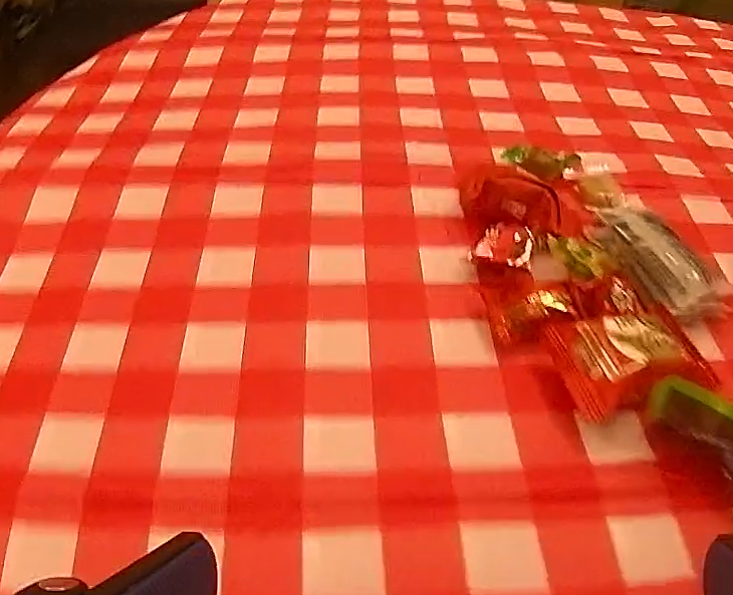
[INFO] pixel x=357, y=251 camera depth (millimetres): 377
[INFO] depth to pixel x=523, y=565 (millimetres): 241
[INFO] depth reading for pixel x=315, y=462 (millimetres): 277
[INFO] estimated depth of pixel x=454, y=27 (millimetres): 643
